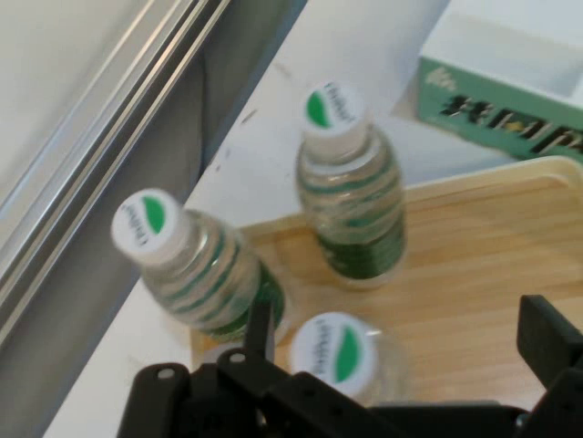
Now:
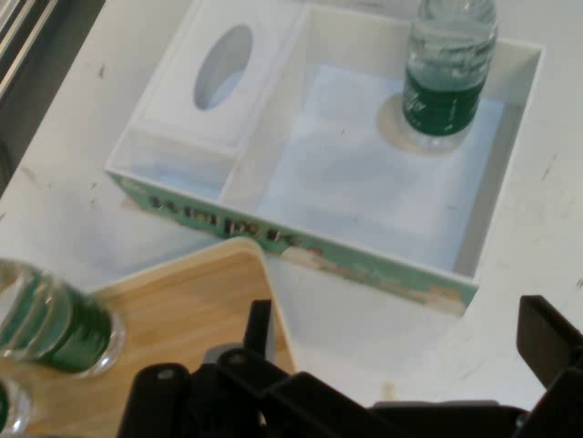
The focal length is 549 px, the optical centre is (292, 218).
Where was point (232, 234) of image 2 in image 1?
[546, 152]
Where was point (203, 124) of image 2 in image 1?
[542, 14]
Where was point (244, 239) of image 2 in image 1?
[563, 159]
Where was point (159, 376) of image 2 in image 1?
on the gripper
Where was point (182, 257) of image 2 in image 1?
[478, 172]
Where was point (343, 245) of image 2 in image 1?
out of view
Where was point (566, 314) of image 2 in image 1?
out of view
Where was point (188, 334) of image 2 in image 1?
[478, 259]
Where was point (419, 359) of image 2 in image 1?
out of view
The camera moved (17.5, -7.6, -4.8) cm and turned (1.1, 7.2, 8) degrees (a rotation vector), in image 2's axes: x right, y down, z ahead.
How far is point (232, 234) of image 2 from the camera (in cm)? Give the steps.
Match in image 1: (546, 152)
Lens distortion: small
Corrected for the turn = (546, 152) rotated by (-1.1, -7.2, -8) degrees = (456, 137)
Shift in x = 456 − 232 = 224 px
Pixels from centre = 456 − 292 = 164 px
Depth = (focal length × move right − pixels from centre × move ahead) / shift = (549 × 17.5 − 164 × (-4.8)) / 224 = (9607.5 − (-787.2)) / 224 = 10394.7 / 224 = 46.4 cm
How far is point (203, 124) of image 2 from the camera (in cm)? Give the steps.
Match in image 1: (542, 14)
Lens distortion: small
Corrected for the turn = (542, 14) rotated by (-1.1, -7.2, -8) degrees = (434, 8)
Shift in x = 434 − 203 = 231 px
Pixels from centre = 434 − 292 = 142 px
Depth = (focal length × move right − pixels from centre × move ahead) / shift = (549 × 17.5 − 142 × (-4.8)) / 231 = (9607.5 − (-681.6)) / 231 = 10289.1 / 231 = 44.5 cm
